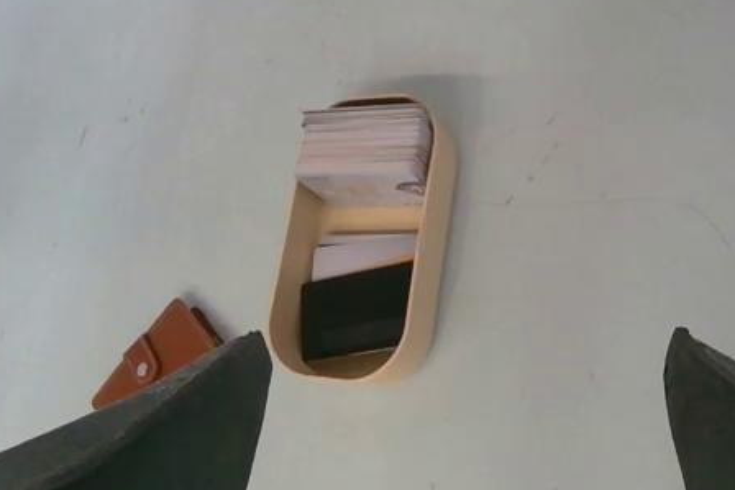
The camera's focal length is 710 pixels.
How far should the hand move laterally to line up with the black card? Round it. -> Left: 7 cm
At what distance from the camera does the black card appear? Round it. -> Approx. 46 cm
